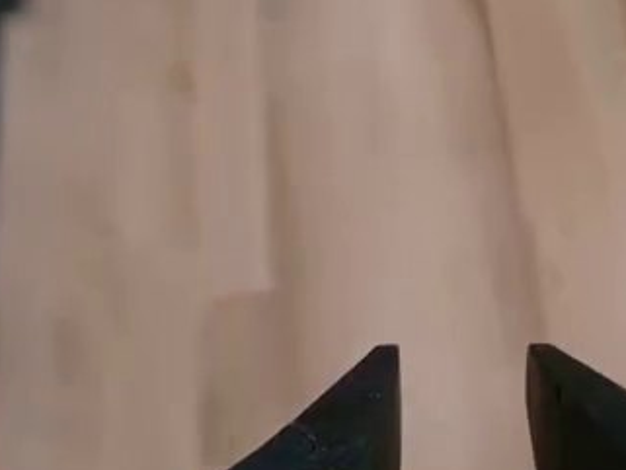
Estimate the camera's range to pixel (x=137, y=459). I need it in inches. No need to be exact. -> around 14 in
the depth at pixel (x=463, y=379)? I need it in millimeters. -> around 296 mm
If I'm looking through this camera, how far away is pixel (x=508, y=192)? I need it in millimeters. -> around 313 mm
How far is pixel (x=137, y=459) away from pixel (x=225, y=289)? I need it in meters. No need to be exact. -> around 0.10 m
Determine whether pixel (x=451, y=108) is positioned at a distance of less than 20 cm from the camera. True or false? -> false
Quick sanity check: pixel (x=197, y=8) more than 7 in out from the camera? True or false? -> true
